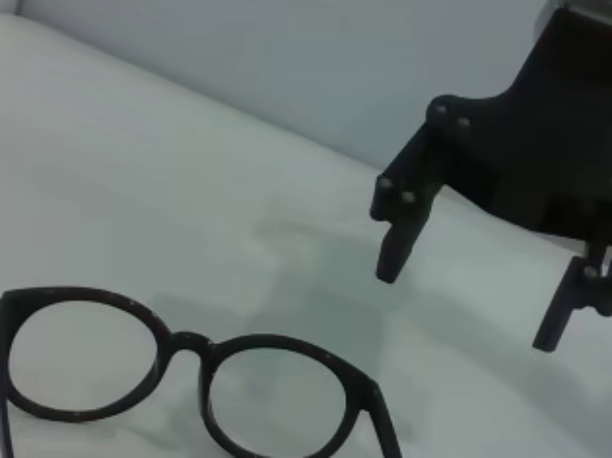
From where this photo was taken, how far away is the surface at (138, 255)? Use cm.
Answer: 60.4
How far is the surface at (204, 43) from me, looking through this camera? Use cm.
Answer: 90.5
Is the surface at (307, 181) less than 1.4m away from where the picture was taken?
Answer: yes
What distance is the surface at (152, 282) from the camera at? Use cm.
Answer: 57.8
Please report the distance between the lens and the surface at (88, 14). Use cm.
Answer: 92.1
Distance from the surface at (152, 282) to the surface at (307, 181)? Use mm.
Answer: 257
